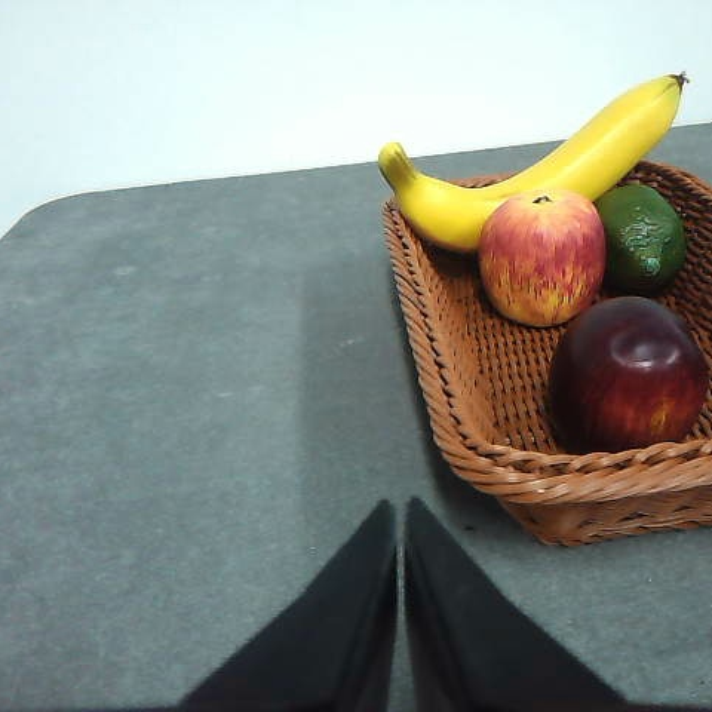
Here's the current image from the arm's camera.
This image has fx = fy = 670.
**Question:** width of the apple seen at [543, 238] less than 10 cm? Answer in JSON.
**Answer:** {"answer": true}

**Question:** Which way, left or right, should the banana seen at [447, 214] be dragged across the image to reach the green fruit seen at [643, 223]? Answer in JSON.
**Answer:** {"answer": "right"}

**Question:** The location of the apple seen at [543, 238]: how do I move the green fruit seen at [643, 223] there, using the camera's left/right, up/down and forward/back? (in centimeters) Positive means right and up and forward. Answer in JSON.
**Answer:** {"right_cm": -6, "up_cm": -1, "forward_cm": -3}

